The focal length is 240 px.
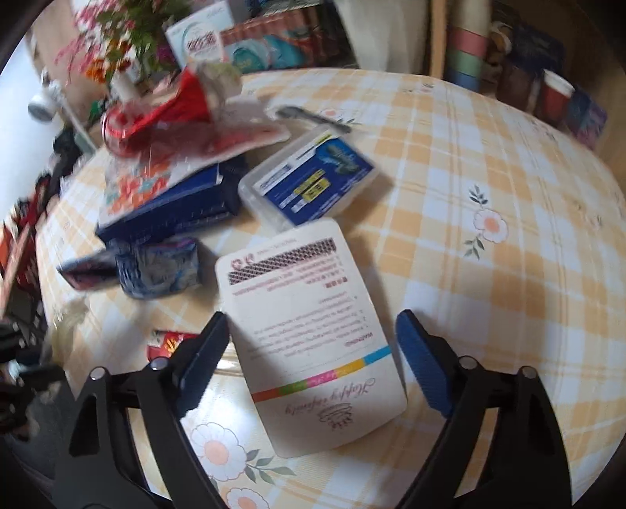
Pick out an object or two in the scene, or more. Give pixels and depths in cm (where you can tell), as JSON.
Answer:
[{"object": "white printed card", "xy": [309, 333], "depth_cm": 10.4}, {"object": "clear plastic case", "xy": [313, 180]}]

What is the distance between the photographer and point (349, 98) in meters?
0.251

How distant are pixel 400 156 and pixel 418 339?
0.154 m

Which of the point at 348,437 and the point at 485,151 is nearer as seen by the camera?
the point at 348,437

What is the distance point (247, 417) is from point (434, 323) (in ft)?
0.374

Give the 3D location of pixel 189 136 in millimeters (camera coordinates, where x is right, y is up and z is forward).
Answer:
(-92, 86, 148)

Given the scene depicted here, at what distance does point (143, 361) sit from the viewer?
0.411ft

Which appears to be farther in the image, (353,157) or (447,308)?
(353,157)

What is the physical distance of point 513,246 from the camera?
0.126 meters

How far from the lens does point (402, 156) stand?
18.2cm

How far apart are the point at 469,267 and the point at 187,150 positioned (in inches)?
8.26

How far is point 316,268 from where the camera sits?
0.115 m

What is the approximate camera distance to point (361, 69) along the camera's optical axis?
1.155 feet

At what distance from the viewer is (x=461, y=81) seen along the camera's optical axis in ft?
0.894

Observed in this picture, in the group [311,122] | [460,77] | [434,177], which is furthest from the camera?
[460,77]

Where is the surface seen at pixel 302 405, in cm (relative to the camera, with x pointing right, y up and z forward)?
(-0.5, -7.0, 9.3)

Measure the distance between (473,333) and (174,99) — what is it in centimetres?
22.8

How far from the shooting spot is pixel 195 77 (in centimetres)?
11.1
